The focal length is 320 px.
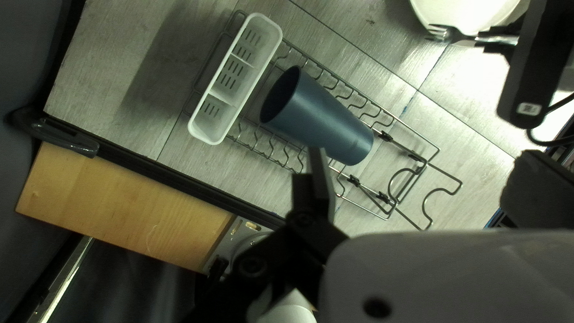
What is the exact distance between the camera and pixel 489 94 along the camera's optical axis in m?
0.549

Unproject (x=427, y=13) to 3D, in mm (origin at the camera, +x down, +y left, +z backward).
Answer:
(-219, -210, -477)

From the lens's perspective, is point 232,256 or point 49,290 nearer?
point 49,290

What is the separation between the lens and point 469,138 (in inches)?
22.49

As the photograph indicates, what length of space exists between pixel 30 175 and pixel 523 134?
0.809 meters

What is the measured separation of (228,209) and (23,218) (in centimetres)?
30.2

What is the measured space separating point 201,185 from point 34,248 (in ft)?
0.942

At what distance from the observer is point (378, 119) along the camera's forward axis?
0.524 m

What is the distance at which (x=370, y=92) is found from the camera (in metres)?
0.507

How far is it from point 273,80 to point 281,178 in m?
0.156

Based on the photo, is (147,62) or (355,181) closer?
(147,62)

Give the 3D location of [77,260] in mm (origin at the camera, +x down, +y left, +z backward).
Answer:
(157, 329, -508)

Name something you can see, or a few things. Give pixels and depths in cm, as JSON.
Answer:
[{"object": "cup", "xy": [316, 118], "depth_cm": 40.3}]

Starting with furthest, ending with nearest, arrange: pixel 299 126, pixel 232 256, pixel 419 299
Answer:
pixel 232 256, pixel 299 126, pixel 419 299

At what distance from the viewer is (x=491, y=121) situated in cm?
56.8

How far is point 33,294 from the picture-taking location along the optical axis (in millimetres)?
445

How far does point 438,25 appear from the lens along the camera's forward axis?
484 millimetres

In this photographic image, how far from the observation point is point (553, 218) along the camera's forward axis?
0.122m
